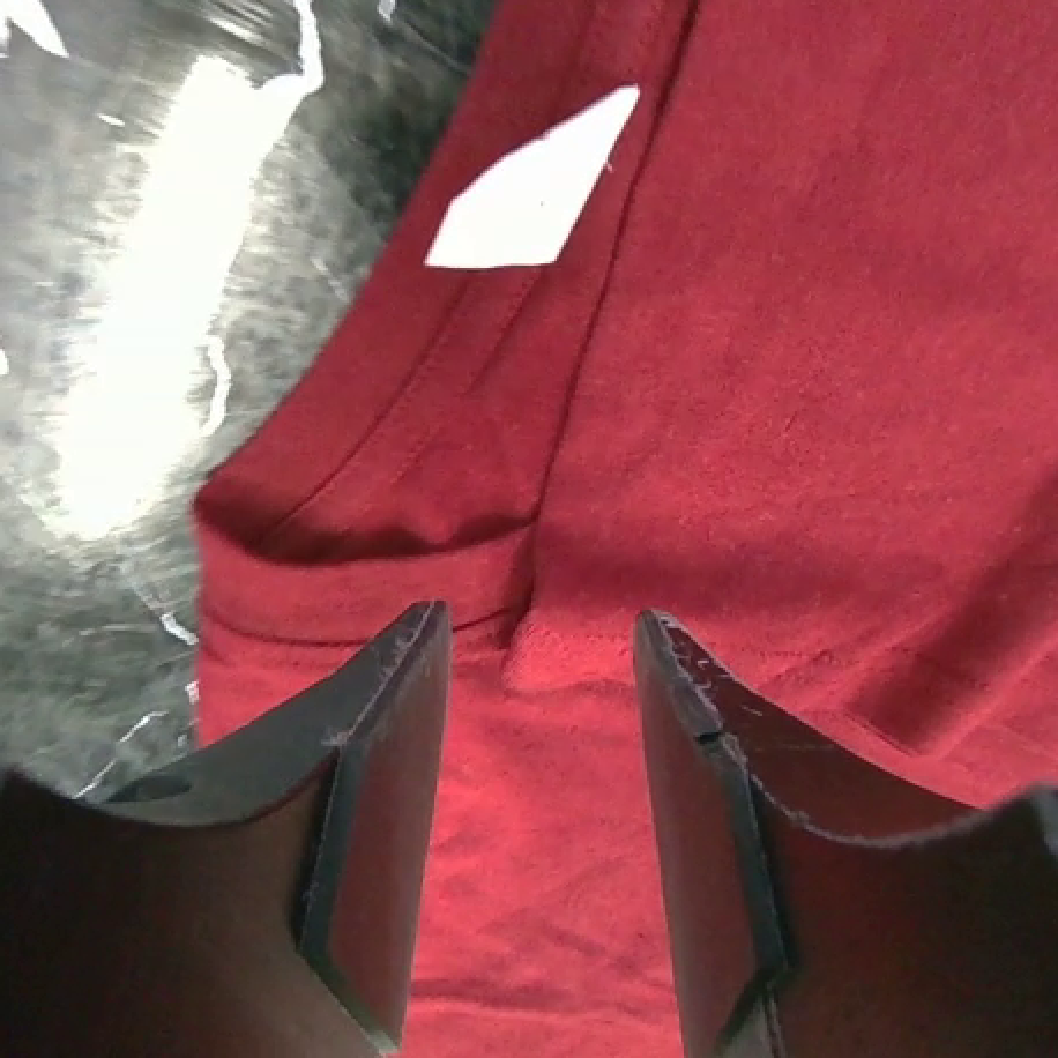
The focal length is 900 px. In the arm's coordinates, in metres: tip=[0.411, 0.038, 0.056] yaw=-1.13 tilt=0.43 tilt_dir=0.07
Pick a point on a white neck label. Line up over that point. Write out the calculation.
White neck label: at (534, 181)
Going straight down, the gripper lands at: (514, 528)
Gap right in the image ≈ 0.003 m
Gap up in the image ≈ 0.066 m
Image right, in the arm's axes = (cos(yaw), sin(yaw)) = (cos(-1.13), sin(-1.13)) = (0.427, -0.904)
Image up, in the arm's axes = (-sin(yaw), cos(yaw)) = (0.904, 0.427)
Move = gap right × image right + gap up × image up = 0.003 × (0.427, -0.904) + 0.066 × (0.904, 0.427) = (0.061, 0.025) m
New position = tip + move = (0.411, 0.038) + (0.061, 0.025) = (0.472, 0.063) m
Distance to move = √(0.061² + 0.025²) = 0.066 m
Lined up already (within 0.02 m)? 0.066 ≥ 0.02, so no
